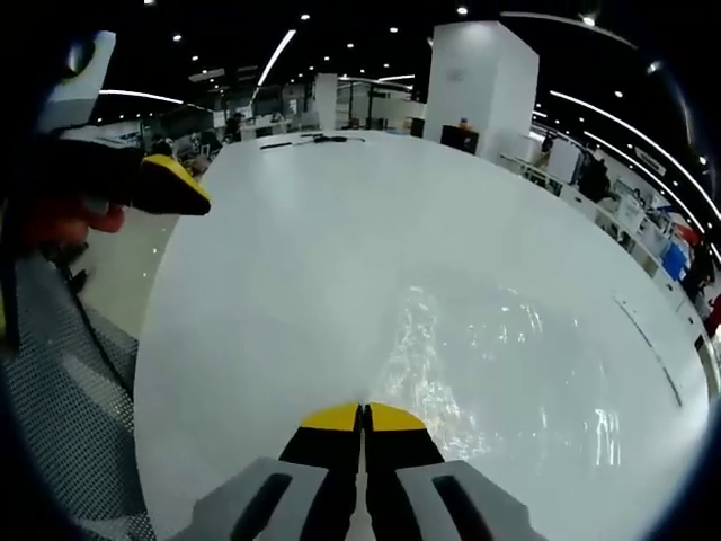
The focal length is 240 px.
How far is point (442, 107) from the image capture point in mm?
2046

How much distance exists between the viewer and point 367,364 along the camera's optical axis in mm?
145

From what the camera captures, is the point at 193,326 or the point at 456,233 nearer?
the point at 193,326

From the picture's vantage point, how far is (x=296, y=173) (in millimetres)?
450

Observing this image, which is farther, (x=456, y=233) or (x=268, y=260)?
(x=456, y=233)

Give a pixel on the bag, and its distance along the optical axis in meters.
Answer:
(472,349), 0.156 meters

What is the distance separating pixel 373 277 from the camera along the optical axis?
20.8 centimetres

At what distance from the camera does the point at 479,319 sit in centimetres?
17.9

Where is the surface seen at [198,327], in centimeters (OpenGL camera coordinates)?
(-12.6, -3.1, -15.1)

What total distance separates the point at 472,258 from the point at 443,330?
12.0 cm

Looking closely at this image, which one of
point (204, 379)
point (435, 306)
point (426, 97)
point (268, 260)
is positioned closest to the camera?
point (204, 379)

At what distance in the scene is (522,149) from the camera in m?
1.72

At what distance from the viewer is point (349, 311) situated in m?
0.18

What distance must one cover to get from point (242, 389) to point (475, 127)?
2.77 metres

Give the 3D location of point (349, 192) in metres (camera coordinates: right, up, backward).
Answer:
(-0.019, 0.155, -0.366)

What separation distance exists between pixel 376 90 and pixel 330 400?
638.8cm

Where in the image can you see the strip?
(647,338)

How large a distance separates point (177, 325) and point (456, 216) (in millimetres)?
372

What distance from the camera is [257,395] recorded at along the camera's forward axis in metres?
0.12
